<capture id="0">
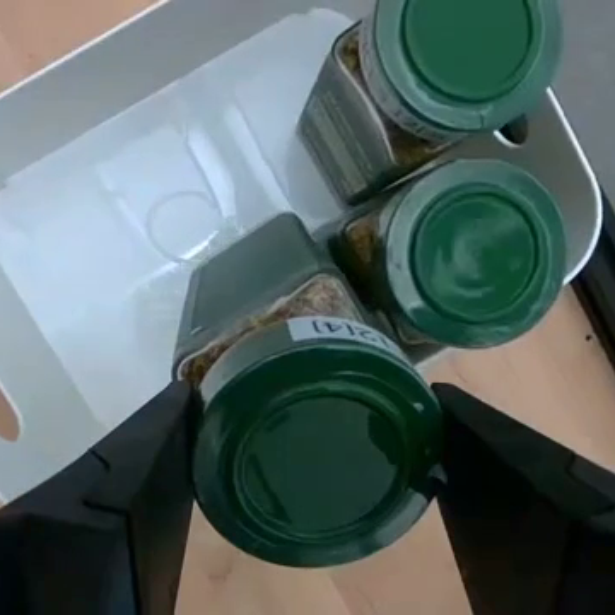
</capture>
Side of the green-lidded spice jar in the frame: right.
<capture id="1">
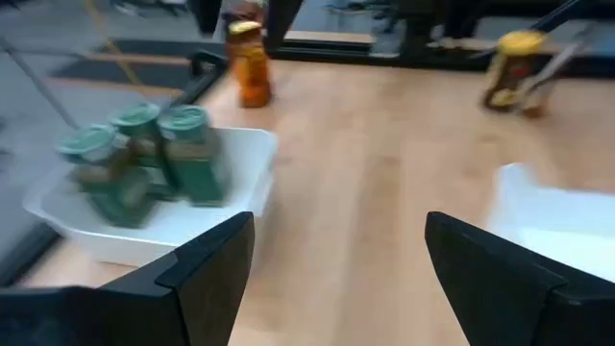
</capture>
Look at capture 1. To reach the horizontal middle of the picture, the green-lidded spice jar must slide right.
